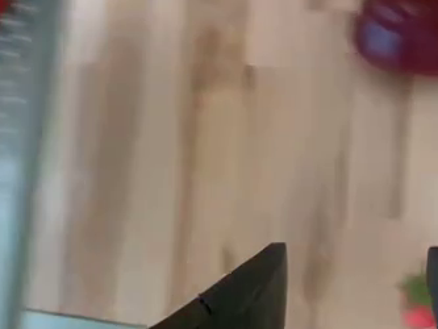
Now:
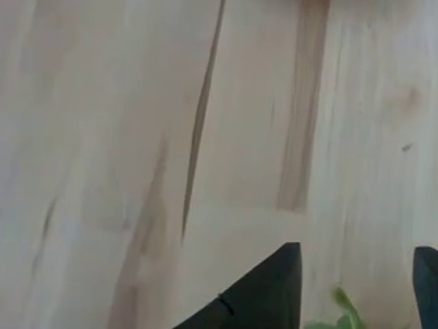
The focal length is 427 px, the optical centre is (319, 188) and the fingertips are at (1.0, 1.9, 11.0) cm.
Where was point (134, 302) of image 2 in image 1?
[318, 269]
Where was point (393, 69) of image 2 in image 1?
out of view
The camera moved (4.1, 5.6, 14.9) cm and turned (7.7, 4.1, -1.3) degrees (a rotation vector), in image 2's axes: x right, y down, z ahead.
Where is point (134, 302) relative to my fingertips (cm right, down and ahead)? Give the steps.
Same point in image 1: (318, 269)
Lens distortion: small
Without the rotation = (318, 269) rotated by (-7.7, -4.1, 1.3) degrees = (284, 330)
Shift in x = 284 − 134 = 150 px
Pixels from centre = 284 − 319 = -35 px
Depth = (focal length × move right − pixels from centre × move ahead) / shift = (427 × 4.1 − (-35) × 14.9) / 150 = (1750.7 − (-521.5)) / 150 = 2272.2 / 150 = 15.1 cm
Right of the camera = (x − centre x) × depth / focal length = (134 − 319) × 15.1 / 427 = -6.5 cm
Down from the camera = (y − centre y) × depth / focal length = (302 − 188) × 15.1 / 427 = 4.0 cm
Offset = (right, down, depth) − fingertips = (-6.5, 4.0, 15.1) − (1.0, 1.9, 11.0) = (-7.5, 2.1, 4.1) cm
Would closing now pinch that exact spot? no
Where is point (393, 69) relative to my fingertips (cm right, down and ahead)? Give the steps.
Same point in image 1: out of view, so can't triangulate
Estimated depth ≈ 15.9 cm
Right of the camera = (x − centre x) × depth / focal length = (393 − 319) × 15.9 / 427 = 2.8 cm
Down from the camera = (y − centre y) × depth / focal length = (69 − 188) × 15.9 / 427 = -4.4 cm
Offset = (right, down, depth) − fingertips = (2.8, -4.4, 15.9) − (1.0, 1.9, 11.0) = (1.8, -6.3, 4.9) cm
Would closing now pinch that exact spot? no
